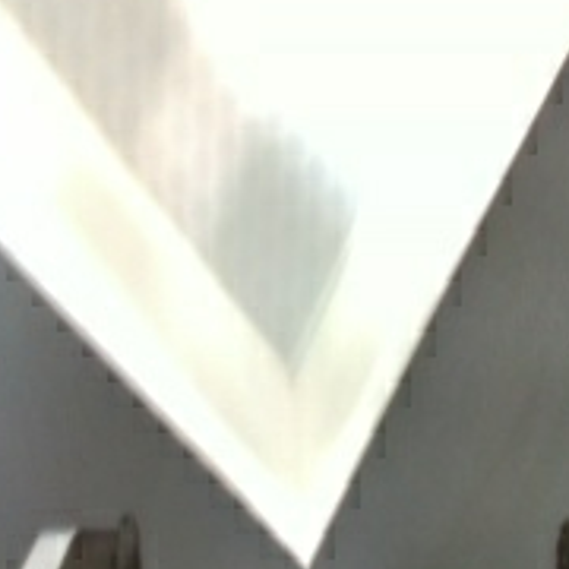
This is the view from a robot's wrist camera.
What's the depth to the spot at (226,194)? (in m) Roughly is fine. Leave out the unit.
0.13

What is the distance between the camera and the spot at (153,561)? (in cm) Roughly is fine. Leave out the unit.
15

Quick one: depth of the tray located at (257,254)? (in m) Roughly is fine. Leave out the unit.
0.13

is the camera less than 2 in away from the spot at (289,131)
nope

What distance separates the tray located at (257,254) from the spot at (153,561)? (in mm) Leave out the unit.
64

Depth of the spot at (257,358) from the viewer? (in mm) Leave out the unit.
131

